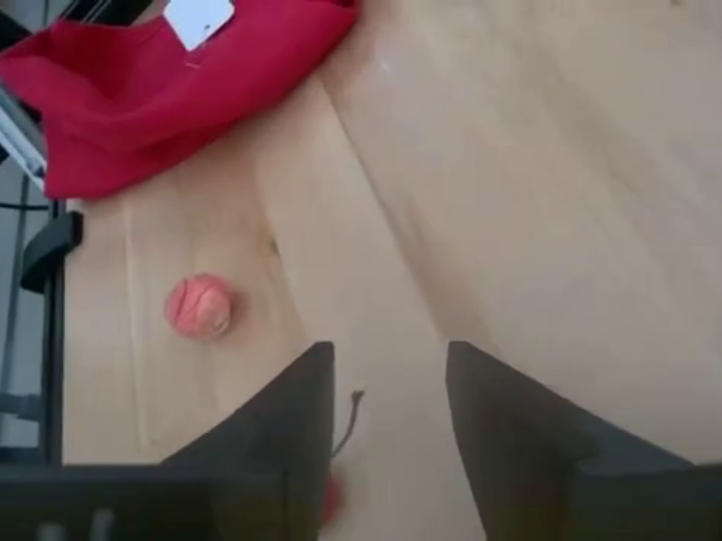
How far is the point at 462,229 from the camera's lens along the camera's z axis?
157 millimetres

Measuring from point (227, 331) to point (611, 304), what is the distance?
0.140m

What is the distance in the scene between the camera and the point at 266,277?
19.7cm

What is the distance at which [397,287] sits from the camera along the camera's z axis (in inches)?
6.40

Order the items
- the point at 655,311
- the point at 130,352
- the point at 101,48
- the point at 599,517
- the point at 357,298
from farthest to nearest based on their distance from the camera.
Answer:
1. the point at 101,48
2. the point at 130,352
3. the point at 357,298
4. the point at 655,311
5. the point at 599,517

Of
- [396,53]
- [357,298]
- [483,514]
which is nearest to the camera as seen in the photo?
[483,514]

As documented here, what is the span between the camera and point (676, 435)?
0.360 feet

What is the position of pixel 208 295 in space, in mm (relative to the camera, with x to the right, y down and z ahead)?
(-59, 10, 187)

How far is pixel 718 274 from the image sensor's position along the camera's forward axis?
0.116 metres

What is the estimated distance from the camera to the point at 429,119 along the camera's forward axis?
0.180 meters

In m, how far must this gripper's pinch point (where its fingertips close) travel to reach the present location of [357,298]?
0.062

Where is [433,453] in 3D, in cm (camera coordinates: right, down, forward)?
(2.1, 5.1, 13.7)

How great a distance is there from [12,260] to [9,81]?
2541mm

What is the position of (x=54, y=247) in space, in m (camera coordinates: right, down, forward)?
(-0.188, -0.014, 0.294)

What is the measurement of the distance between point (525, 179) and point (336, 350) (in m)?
0.083

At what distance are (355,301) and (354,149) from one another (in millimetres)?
65

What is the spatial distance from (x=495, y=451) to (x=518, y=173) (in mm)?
98

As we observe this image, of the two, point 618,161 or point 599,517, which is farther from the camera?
point 618,161

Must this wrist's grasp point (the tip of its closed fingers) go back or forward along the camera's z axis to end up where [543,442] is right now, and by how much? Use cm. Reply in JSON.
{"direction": "back", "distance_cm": 4.4}

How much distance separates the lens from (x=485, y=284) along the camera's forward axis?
0.146m

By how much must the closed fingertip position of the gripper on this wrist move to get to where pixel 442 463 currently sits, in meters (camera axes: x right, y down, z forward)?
(0.014, 0.034, 0.026)

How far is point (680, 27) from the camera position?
0.464ft

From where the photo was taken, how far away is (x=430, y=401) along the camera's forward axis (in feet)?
0.468

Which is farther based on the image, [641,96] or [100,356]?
[100,356]

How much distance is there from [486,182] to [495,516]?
10.5 cm

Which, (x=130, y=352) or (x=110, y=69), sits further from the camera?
(x=110, y=69)

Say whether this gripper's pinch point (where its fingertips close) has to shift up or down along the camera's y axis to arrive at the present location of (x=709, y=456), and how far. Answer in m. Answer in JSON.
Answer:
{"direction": "down", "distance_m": 0.021}
